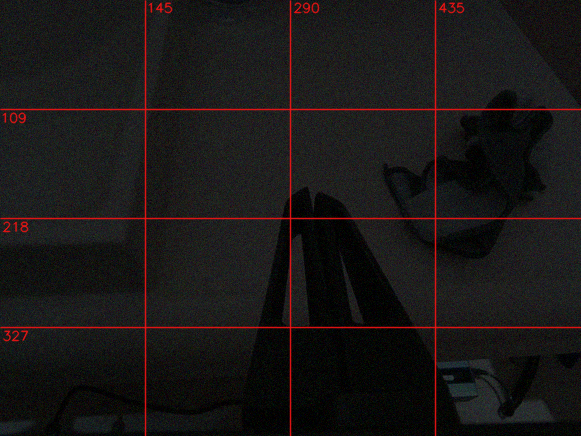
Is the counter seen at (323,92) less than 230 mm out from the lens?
no

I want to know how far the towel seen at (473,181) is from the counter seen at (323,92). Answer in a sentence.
The towel seen at (473,181) and the counter seen at (323,92) are 171 mm apart.

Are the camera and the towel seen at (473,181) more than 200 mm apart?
yes

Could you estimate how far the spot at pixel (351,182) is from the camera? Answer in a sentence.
From the lens, the spot at pixel (351,182) is about 311 mm away.

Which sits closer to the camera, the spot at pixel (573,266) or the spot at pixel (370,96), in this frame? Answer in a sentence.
The spot at pixel (573,266) and the spot at pixel (370,96) differ in depth, and the closer of them is the spot at pixel (573,266).

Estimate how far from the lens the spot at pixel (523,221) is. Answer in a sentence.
The camera sees the spot at pixel (523,221) at a depth of 296 mm.

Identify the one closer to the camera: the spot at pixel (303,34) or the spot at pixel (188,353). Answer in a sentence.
Looking at the spot at pixel (303,34) and the spot at pixel (188,353), what sits nearer the lens is the spot at pixel (188,353).

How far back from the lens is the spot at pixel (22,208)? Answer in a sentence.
The distance from the camera to the spot at pixel (22,208) comes out to 322 mm.

